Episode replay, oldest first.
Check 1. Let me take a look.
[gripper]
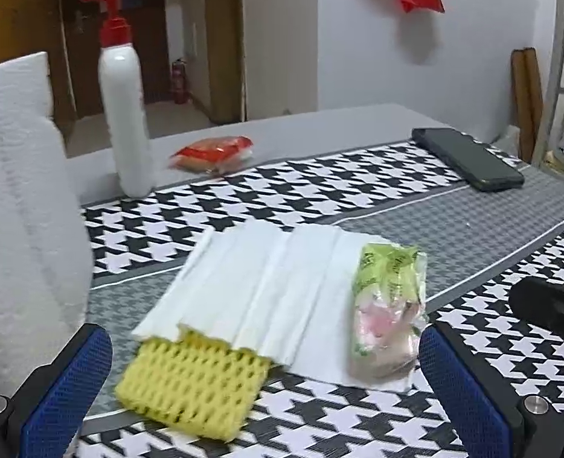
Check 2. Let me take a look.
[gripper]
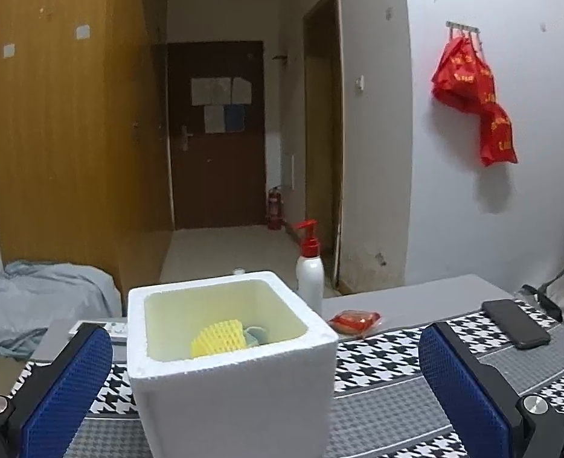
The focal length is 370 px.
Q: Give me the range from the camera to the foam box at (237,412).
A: ~28.3 cm
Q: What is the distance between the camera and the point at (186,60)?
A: ~363.7 cm
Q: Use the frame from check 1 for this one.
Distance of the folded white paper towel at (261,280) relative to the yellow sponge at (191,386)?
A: ~8.0 cm
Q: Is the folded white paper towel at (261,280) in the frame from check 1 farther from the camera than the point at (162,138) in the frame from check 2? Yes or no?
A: no
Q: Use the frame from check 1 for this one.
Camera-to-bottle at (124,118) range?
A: ~29.8 cm
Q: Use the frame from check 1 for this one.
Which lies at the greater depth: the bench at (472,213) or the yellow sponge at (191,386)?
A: the bench
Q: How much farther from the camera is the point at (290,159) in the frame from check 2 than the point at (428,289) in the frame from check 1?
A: 340.7 cm
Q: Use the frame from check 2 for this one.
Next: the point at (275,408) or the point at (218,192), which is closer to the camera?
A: the point at (275,408)
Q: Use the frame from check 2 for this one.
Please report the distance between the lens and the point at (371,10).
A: ~167.9 cm
